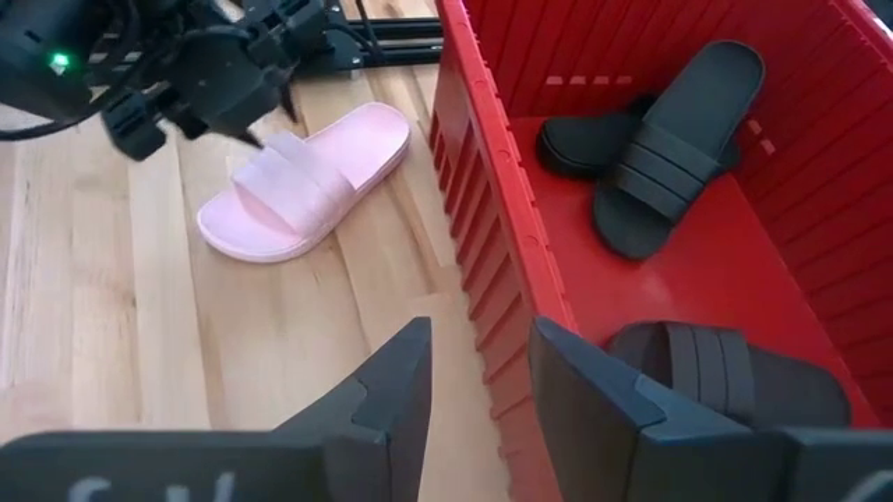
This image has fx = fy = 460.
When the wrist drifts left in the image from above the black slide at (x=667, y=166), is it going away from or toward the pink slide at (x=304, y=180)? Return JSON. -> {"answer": "toward"}
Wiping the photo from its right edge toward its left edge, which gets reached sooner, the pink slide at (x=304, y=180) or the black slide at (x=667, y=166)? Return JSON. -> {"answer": "the black slide"}
